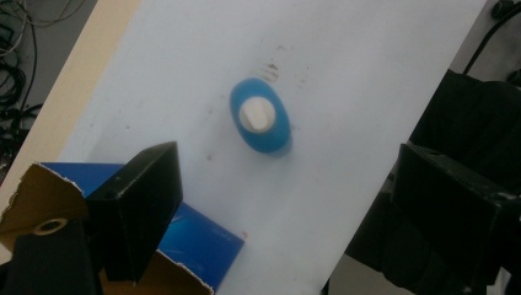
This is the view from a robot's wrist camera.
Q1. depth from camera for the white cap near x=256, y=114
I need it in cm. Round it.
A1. 23 centimetres from the camera.

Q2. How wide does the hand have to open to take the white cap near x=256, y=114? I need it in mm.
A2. That'd be about 30 millimetres.

